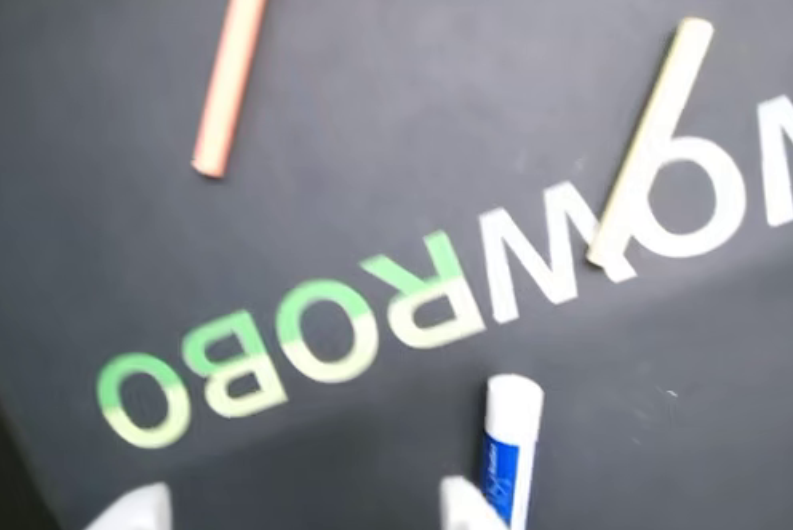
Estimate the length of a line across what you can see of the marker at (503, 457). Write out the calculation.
Real size ≈ 1.7 cm
Edge pixels: (483, 455), (532, 460)
Size in the image = √((532 - 483)² + (460 - 455)²) = 49 px
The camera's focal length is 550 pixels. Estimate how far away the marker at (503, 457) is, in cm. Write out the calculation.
Distance = focal length × real size / size in the image = 550 × 1.7 / 49 = 19.1 cm
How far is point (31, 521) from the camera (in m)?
0.245
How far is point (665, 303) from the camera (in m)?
0.194
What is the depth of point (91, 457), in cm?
23.5
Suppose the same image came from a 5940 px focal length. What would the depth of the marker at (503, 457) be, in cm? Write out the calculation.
Distance = focal length × real size / size in the image = 5940 × 1.7 / 49 = 206.1 cm
